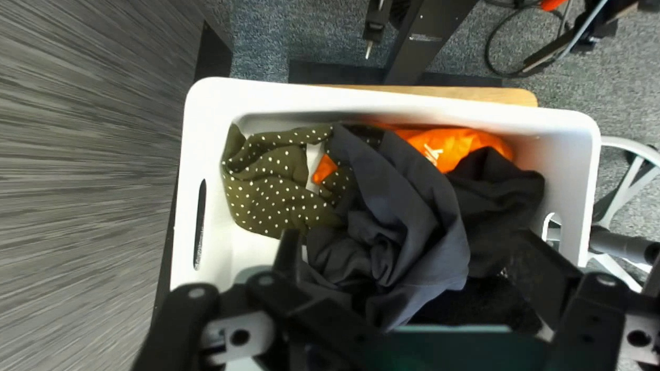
(1) Between the orange fabric at [448, 147] and the dotted olive cloth at [273, 202], what's the distance?
Solution: Approximately 0.217m
(2) the surface at [427, 202] or the orange fabric at [448, 147] nearer to camera
Solution: The surface at [427, 202]
(3) Estimate depth: the dotted olive cloth at [273, 202].
Solution: Approximately 0.481m
(4) Distance of the surface at [253, 162] from the lens?
Solution: Approximately 0.470m
(5) I'd like the distance from the camera to the surface at [529, 165].
Solution: Approximately 0.429m
